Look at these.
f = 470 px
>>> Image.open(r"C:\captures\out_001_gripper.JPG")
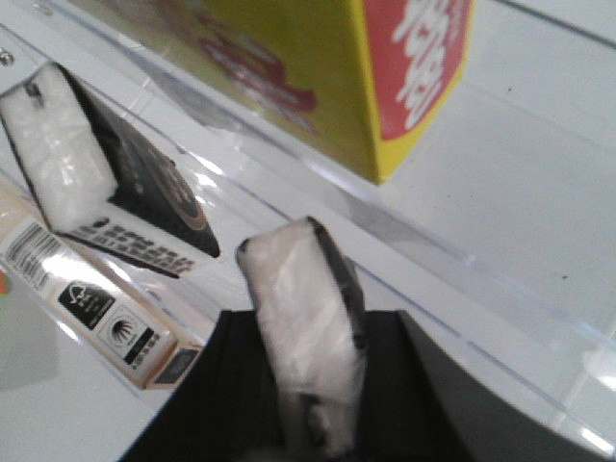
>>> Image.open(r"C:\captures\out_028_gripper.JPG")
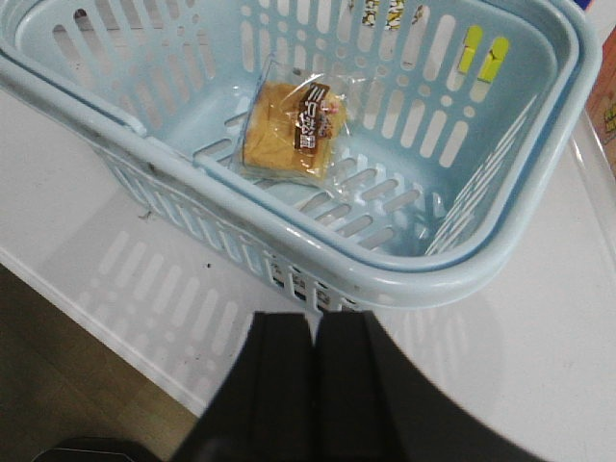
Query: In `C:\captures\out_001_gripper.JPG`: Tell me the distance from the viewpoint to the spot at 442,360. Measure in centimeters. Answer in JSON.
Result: {"answer_cm": 9}
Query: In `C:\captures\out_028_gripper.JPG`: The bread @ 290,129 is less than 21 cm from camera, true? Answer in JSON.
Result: {"answer": false}
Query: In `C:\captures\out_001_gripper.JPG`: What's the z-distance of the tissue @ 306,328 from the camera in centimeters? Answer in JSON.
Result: {"answer_cm": 10}
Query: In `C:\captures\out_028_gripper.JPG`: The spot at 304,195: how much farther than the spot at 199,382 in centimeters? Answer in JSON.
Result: {"answer_cm": 7}
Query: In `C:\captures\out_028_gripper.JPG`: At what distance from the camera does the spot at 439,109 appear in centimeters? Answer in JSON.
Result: {"answer_cm": 37}
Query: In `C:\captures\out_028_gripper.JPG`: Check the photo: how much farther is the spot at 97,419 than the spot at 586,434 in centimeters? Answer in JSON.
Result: {"answer_cm": 74}
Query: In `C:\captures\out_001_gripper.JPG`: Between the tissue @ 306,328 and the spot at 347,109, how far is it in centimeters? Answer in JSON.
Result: {"answer_cm": 5}
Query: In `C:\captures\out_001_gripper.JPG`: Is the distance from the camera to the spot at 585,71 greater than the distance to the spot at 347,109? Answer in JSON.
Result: {"answer": true}
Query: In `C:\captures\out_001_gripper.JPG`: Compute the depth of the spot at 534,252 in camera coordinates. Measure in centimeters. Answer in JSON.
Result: {"answer_cm": 25}
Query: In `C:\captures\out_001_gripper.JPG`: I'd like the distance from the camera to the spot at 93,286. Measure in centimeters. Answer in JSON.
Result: {"answer_cm": 19}
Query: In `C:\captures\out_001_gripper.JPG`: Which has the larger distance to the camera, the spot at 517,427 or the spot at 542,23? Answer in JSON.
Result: {"answer": "spot at 542,23"}
